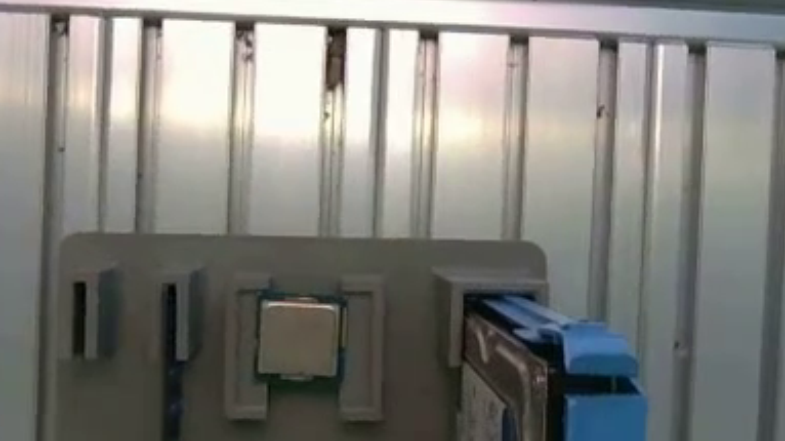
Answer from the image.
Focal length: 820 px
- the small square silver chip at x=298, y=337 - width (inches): 1.3
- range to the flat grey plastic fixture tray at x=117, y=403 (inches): 13.5
